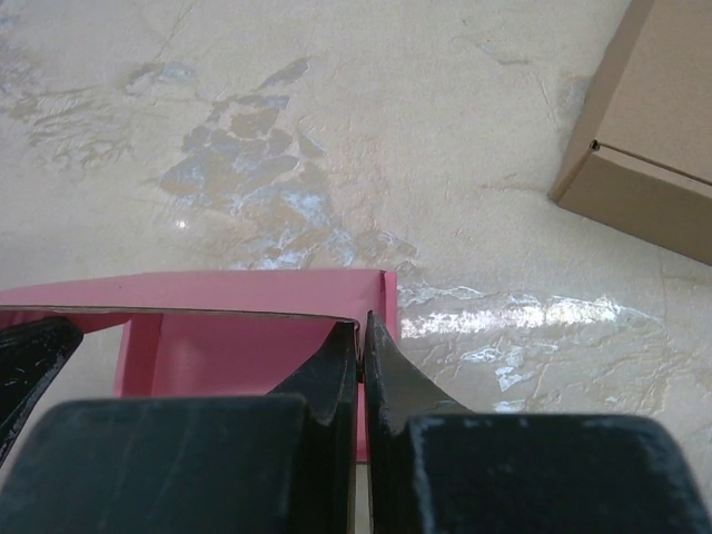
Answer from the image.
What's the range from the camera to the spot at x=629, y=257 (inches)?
About 8.3 inches.
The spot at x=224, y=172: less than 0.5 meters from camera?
Yes.
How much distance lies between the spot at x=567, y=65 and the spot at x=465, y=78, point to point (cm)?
~5.7 centimeters
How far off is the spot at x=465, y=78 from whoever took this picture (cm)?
Roughly 24.9 centimeters from the viewpoint.
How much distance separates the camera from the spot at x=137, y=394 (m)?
0.210 meters or so.
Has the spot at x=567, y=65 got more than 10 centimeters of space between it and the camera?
Yes.
